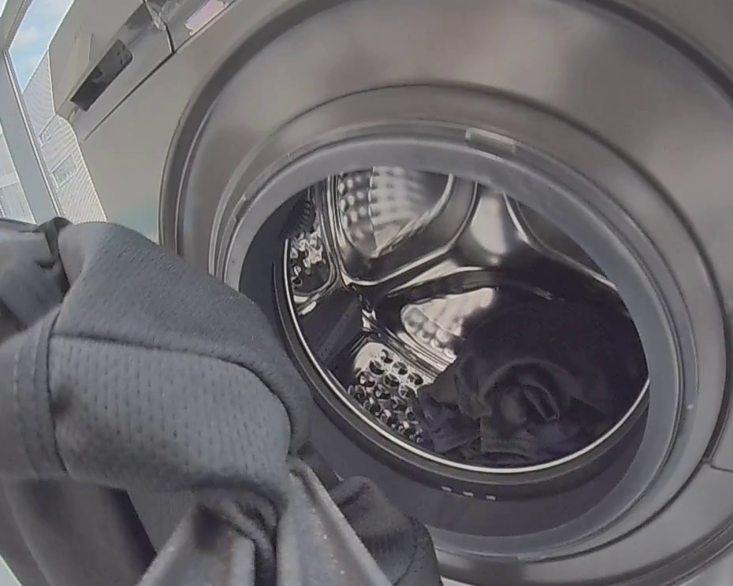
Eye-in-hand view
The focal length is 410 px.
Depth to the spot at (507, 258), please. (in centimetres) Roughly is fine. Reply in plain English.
In camera coordinates, the spot at (507, 258) has a depth of 49 cm.
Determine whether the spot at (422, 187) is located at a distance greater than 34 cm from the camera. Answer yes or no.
Yes
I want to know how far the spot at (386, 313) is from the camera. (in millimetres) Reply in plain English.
The range from the camera to the spot at (386, 313) is 639 mm.
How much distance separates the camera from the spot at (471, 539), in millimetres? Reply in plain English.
The spot at (471, 539) is at a depth of 303 mm.
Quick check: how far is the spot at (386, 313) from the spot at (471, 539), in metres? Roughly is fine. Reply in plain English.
distance from the spot at (386, 313) to the spot at (471, 539) is roughly 0.38 m
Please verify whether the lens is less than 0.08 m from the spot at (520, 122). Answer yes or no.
No
